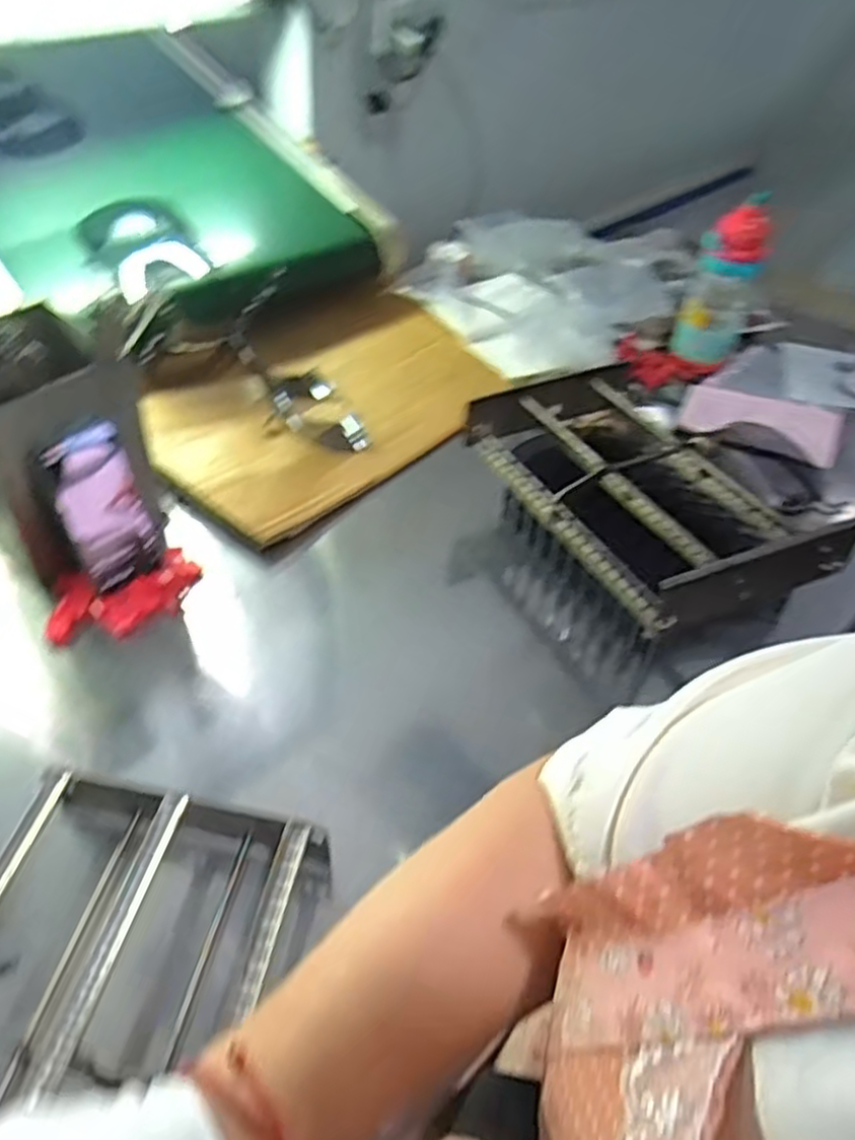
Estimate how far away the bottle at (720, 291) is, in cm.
99.8
